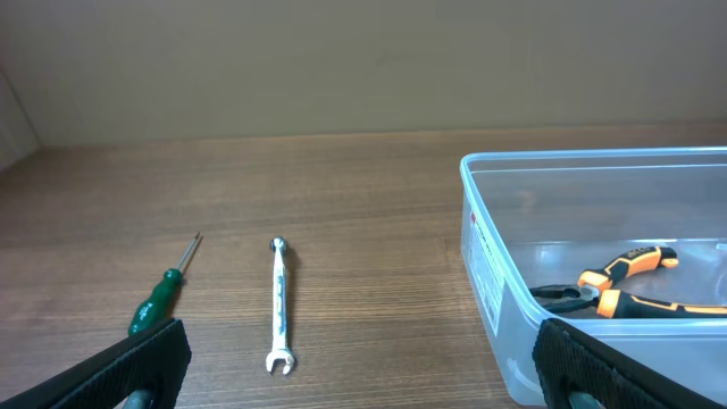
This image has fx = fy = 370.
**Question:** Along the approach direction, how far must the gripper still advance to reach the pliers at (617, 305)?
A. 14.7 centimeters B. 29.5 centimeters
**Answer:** A

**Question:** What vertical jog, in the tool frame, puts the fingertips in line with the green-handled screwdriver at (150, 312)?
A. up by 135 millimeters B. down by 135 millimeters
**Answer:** B

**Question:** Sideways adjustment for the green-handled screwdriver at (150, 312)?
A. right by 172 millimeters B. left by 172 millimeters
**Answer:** B

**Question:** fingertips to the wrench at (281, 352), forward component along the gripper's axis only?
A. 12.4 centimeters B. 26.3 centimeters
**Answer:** A

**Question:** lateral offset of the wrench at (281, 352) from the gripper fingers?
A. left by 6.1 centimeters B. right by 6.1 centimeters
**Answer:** A

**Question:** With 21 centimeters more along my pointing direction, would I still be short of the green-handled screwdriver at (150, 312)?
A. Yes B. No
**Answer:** B

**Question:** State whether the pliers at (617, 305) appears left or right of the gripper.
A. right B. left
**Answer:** A

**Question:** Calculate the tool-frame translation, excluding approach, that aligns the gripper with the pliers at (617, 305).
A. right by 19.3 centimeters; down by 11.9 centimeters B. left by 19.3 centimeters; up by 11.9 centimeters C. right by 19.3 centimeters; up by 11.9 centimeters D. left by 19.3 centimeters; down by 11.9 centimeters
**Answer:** A

